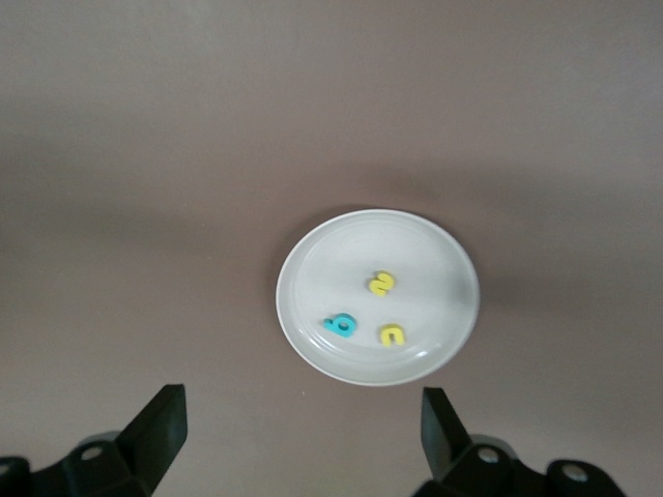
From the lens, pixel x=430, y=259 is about 39.8 cm away.
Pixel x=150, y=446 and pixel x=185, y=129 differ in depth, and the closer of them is pixel x=150, y=446.
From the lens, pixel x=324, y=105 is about 35.9 cm away.
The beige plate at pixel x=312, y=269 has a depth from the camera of 41.0 cm.
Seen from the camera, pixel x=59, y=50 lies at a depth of 35.6 cm.
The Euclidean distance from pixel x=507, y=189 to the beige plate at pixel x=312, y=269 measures 20.3 cm.
